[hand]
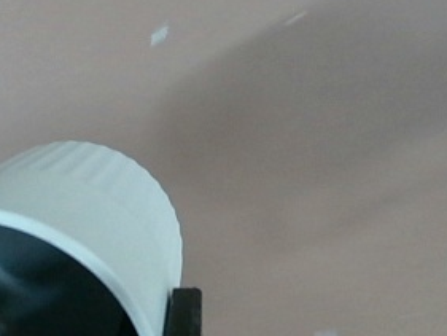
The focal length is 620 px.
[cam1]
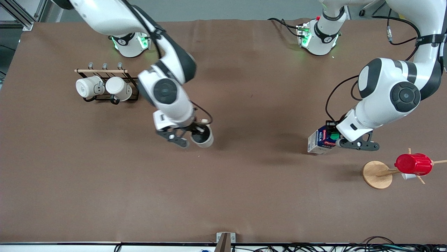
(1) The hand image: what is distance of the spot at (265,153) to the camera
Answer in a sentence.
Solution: Measured from the camera, the spot at (265,153) is 12.4 inches away.
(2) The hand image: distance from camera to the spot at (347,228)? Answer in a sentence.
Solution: The spot at (347,228) is at a depth of 12.8 inches.
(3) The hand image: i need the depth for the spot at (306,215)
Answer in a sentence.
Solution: Seen from the camera, the spot at (306,215) lies at a depth of 12.8 inches.
